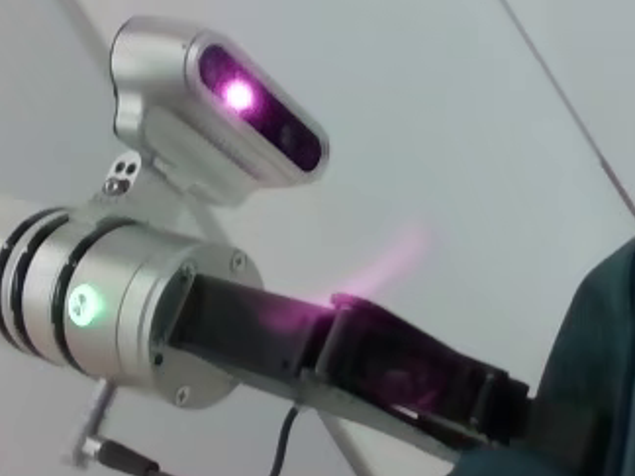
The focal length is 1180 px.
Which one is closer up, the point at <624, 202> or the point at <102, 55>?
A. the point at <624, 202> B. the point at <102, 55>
A.
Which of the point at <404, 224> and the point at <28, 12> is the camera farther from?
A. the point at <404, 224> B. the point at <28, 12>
B.
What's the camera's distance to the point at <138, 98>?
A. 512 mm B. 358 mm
B.
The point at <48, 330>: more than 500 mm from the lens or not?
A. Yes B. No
B.
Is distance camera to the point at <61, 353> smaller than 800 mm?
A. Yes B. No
A.
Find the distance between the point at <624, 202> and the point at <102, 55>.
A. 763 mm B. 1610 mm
A.
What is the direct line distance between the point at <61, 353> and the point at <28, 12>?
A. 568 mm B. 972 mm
B.
